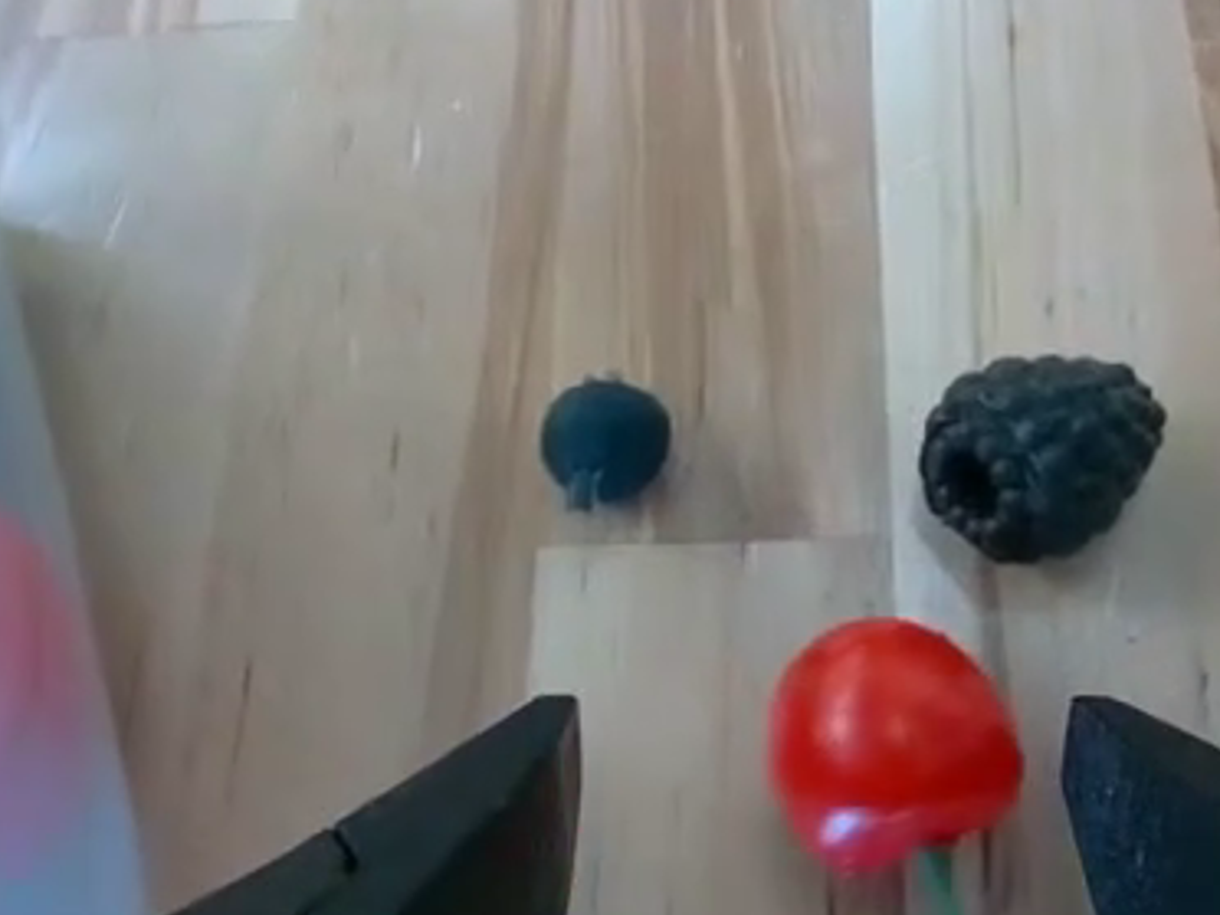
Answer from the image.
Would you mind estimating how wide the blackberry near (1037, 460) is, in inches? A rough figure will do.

1

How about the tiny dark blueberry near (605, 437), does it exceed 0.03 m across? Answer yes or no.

no

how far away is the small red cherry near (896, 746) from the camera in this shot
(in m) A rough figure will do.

0.11

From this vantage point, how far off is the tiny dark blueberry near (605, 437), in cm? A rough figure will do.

12

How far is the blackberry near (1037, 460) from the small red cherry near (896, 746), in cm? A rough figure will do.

3

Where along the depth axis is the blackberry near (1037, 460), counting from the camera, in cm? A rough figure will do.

11

